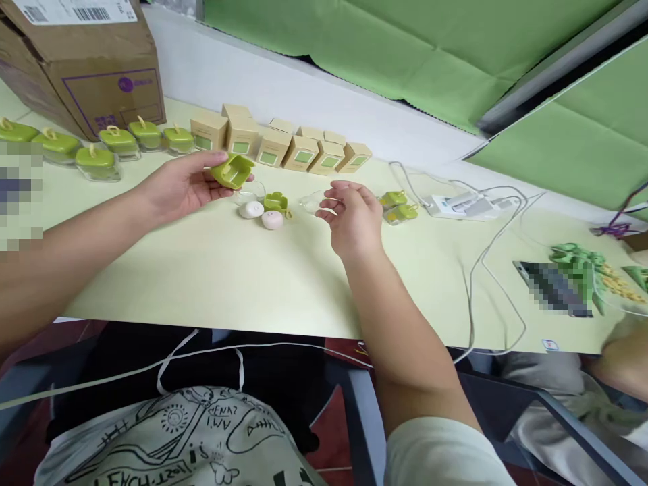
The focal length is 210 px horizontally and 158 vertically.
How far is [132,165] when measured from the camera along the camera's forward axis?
293mm

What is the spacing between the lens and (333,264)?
1.235 ft

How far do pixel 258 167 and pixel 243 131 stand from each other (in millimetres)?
87

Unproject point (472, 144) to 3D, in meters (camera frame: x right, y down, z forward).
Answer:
(0.352, -0.319, 0.633)

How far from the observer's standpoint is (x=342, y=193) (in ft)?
0.942

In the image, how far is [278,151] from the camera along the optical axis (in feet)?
1.333

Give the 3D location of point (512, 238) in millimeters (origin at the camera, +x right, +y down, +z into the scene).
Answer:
(487, -16, 711)

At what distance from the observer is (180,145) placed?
1.076ft

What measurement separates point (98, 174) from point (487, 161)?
89.8cm

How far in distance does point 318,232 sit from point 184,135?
323mm

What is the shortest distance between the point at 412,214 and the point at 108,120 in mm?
586

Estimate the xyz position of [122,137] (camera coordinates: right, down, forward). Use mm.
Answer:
(-302, -212, 265)

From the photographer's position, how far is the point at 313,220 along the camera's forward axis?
40.6 centimetres

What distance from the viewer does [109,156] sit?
24.0 centimetres

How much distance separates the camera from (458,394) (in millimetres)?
294

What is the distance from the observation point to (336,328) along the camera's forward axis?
33.0 cm
